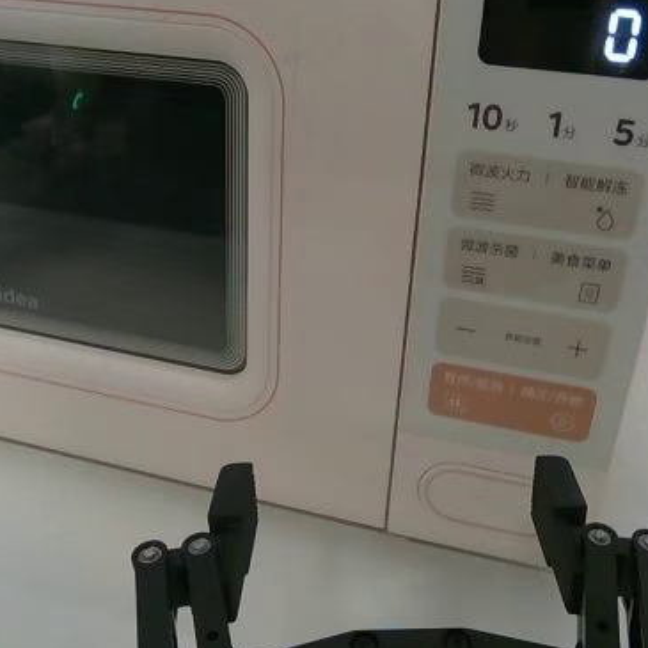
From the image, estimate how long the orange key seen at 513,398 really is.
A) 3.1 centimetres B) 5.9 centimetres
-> B
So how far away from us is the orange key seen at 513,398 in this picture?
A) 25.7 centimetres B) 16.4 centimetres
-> A
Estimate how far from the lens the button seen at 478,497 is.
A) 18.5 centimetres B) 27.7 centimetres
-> B
